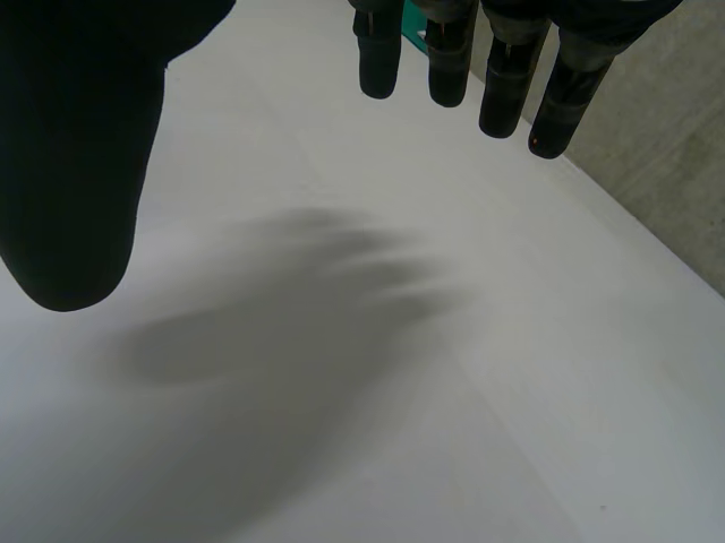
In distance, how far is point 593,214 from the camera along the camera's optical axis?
0.509 m

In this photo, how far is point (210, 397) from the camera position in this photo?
13.8cm

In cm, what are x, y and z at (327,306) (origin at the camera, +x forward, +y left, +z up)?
(19.0, 1.3, -1.6)

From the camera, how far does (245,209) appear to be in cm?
20.5

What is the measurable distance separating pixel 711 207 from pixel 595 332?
16.31 inches

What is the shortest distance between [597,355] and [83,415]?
0.895ft

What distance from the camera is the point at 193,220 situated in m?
0.185

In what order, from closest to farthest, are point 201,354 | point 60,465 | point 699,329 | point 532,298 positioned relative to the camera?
point 60,465 → point 201,354 → point 532,298 → point 699,329

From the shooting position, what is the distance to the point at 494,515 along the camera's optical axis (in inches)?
6.20

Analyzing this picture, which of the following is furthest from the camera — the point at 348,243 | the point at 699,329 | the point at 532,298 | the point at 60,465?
the point at 699,329

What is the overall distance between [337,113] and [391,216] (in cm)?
11.5

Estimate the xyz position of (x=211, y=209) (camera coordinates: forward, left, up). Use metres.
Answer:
(0.194, 0.064, 0.025)

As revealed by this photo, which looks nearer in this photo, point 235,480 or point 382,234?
point 235,480

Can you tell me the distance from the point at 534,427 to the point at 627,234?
16.59 inches

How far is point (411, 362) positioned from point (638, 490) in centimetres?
12.7

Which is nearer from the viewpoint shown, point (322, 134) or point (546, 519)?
point (546, 519)

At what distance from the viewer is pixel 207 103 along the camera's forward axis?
0.832 feet

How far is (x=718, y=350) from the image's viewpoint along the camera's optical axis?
0.399 m

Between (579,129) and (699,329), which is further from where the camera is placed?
(579,129)

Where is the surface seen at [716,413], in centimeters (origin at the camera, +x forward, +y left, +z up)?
(30.3, -24.6, -10.0)

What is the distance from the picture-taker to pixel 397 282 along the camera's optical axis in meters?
0.225

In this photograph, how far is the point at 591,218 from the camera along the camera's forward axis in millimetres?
494

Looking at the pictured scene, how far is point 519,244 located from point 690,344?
0.605ft
